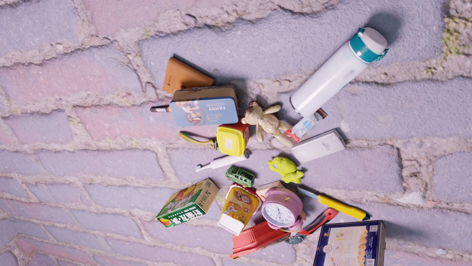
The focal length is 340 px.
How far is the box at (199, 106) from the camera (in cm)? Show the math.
Edge pixels: (169, 108), (237, 103)
True size across the view ≈ 17.5 cm
Apparent size = √((237 − 169)² + (108 − 103)²) = 68 px
Depth = focal length × true size / apparent size = 340 × 17.5 / 68 = 87.5 cm
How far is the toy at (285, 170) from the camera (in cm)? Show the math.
Edge pixels: (273, 158), (300, 182)
True size across the view ≈ 10.0 cm
Apparent size = √((300 − 273)² + (182 − 158)²) = 36 px
Depth = focal length × true size / apparent size = 340 × 10.0 / 36 = 94.4 cm
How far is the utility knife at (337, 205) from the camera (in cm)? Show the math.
Edge pixels: (297, 189), (369, 218)
True size across the view ≈ 22.0 cm
Apparent size = √((369 − 297)² + (218 − 189)²) = 78 px
Depth = focal length × true size / apparent size = 340 × 22.0 / 78 = 95.9 cm
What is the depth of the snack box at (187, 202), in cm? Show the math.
Edge pixels: (157, 218), (219, 189)
True size across the view ≈ 23.8 cm
Apparent size = √((219 − 157)² + (218 − 189)²) = 68 px
Depth = focal length × true size / apparent size = 340 × 23.8 / 68 = 119.0 cm
